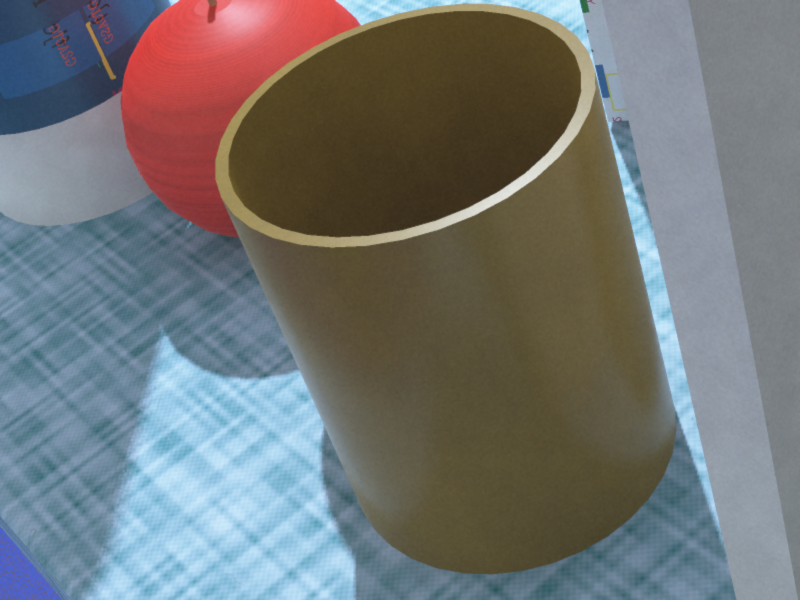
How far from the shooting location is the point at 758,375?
27.4 cm

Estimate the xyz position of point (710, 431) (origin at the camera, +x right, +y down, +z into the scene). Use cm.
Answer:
(5.9, 2.5, 29.6)

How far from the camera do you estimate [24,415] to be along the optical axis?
0.47 meters

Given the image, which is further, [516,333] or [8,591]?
[8,591]

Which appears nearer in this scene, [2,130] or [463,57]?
[463,57]

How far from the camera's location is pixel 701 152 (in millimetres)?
245

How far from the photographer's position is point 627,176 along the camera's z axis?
1.558ft

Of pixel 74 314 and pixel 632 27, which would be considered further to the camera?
pixel 74 314

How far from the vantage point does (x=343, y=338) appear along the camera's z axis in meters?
0.33

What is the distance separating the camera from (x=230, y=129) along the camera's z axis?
35.4cm

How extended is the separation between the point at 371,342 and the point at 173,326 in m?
0.17

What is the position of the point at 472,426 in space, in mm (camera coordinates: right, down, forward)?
(16, 28, 342)

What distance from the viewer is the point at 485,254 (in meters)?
0.31

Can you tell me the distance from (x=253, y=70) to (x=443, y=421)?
0.15 meters

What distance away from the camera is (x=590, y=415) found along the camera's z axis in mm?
352

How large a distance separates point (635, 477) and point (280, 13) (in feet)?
0.58

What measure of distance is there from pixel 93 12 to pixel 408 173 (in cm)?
15.5
